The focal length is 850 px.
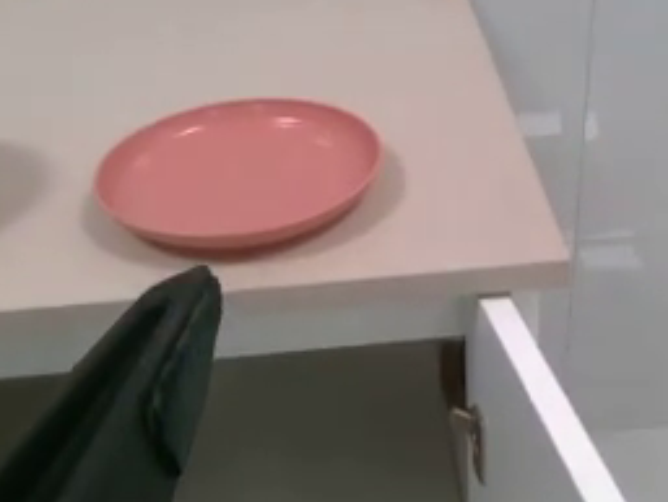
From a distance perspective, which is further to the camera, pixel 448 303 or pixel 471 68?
pixel 471 68

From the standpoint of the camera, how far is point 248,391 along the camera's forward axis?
887 millimetres

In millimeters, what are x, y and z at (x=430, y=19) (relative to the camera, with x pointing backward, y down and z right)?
(-748, -198, 85)

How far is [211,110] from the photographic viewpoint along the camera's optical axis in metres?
0.593

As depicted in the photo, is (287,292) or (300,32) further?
(300,32)

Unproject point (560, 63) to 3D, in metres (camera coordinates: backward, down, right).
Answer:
(-1.007, -0.223, 0.270)

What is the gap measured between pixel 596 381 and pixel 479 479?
849mm

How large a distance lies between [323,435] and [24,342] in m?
0.404

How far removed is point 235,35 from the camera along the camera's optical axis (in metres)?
0.757

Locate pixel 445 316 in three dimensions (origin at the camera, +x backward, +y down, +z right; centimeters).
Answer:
(-48.1, 3.7, 6.4)

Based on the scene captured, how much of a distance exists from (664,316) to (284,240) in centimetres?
92.4

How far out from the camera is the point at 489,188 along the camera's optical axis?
511 mm

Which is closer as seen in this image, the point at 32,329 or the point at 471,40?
the point at 32,329

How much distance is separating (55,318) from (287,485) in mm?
380

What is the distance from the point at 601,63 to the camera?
1005mm

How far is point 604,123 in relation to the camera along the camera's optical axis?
105.4cm

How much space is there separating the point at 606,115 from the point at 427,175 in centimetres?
60.4

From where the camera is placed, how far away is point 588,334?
1.263m

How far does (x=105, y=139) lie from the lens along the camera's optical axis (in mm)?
621

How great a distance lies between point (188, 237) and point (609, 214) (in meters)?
0.805

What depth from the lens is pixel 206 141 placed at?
1.915 ft
